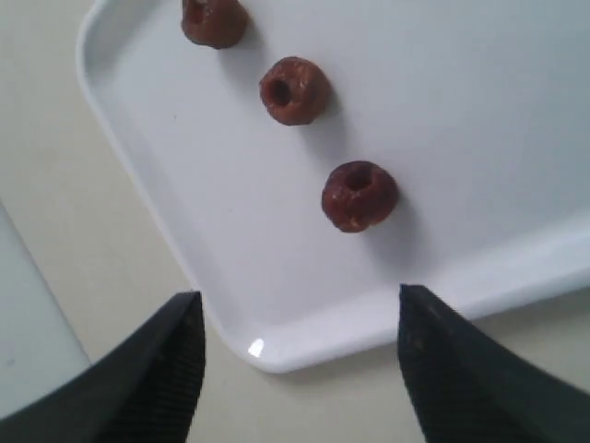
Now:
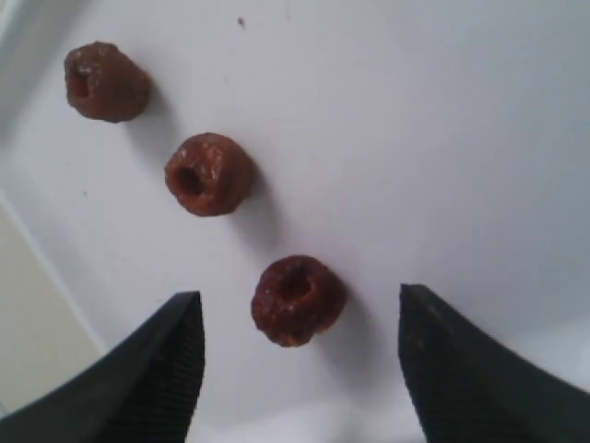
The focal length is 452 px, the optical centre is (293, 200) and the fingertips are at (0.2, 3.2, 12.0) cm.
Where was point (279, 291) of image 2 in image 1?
[346, 183]
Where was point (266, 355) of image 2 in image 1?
[324, 243]
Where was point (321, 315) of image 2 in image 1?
[377, 208]
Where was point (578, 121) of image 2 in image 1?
out of view
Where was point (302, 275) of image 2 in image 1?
[366, 173]
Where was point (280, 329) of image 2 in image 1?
[344, 212]
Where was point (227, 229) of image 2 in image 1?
[301, 141]
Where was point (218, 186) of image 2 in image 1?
[304, 96]
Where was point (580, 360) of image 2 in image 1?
out of view
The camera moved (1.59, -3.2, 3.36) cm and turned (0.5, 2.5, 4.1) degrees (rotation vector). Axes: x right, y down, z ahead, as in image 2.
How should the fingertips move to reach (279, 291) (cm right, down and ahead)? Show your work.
Same point in image 1: (346, 183)
Lens distortion: small
Corrected for the turn = (346, 183) rotated by (-0.5, -2.5, -4.1) degrees = (325, 184)
Parallax in y = 184 - 291 = -107 px
Pixels from centre = 184 - 200 = -16 px
Depth = (focal length × move down - pixels from centre × move ahead) / parallax = (452 × (-3.2) - (-16) × 3.36) / (-107) = (-1446.4 - (-53.76)) / (-107) = -1392.64 / (-107) = 13.0 cm
Right of the camera = (x - centre x) × depth / focal length = (279 - 293) × 13.0 / 452 = -0.4 cm
Down from the camera = (y - centre y) × depth / focal length = (291 - 200) × 13.0 / 452 = 2.6 cm
From the fingertips = (right, down, depth) - fingertips = (-0.4, 2.6, 13.0) - (0.2, 3.2, 12.0) = (-0.6, -0.6, 1.0) cm
Between the fingers? maybe
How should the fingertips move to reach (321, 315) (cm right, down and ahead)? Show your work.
Same point in image 1: (377, 208)
Lens distortion: small
Corrected for the turn = (377, 208) rotated by (-0.5, -2.5, -4.1) degrees = (357, 207)
Parallax in y = 207 - 315 = -108 px
Pixels from centre = 207 - 200 = 7 px
Depth = (focal length × move down - pixels from centre × move ahead) / parallax = (452 × (-3.2) - 7 × 3.36) / (-108) = (-1446.4 - 23.52) / (-108) = -1469.92 / (-108) = 13.6 cm
Right of the camera = (x - centre x) × depth / focal length = (321 - 293) × 13.6 / 452 = 0.8 cm
Down from the camera = (y - centre y) × depth / focal length = (315 - 200) × 13.6 / 452 = 3.5 cm
From the fingertips = (right, down, depth) - fingertips = (0.8, 3.5, 13.6) - (0.2, 3.2, 12.0) = (0.6, 0.3, 1.6) cm
Between the fingers? maybe
